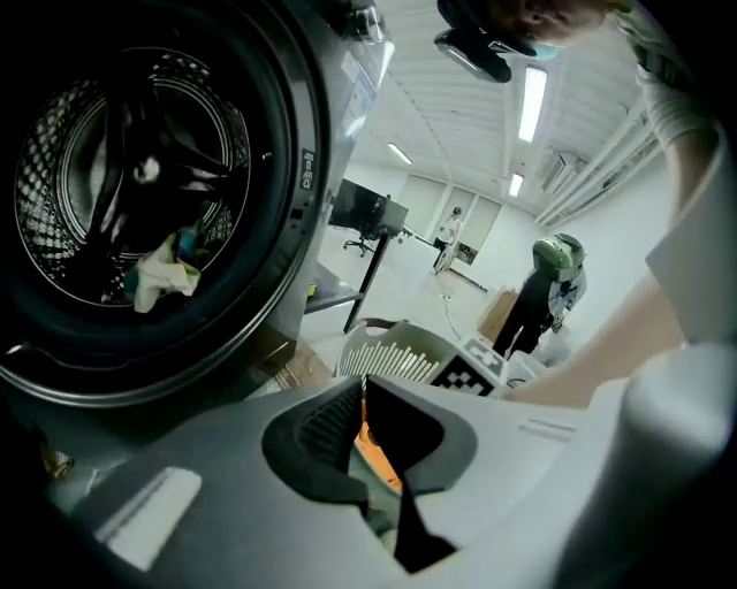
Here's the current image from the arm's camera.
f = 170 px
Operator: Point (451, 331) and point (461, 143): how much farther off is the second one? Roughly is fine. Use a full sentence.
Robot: How much farther point (461, 143) is than point (451, 331) from the camera: 717 mm.
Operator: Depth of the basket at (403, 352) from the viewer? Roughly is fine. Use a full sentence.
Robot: The range from the camera to the basket at (403, 352) is 411 mm.
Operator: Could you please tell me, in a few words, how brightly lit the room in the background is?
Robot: Brightly lit by ceiling lights.
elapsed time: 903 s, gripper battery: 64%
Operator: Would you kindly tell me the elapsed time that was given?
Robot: The elapsed time given is 903 s.
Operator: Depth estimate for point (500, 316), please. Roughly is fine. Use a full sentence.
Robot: The depth of point (500, 316) is 1764 mm.
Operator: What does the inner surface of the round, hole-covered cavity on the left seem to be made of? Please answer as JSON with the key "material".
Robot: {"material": "metal"}
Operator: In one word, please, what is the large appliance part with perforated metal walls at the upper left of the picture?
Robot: Drum
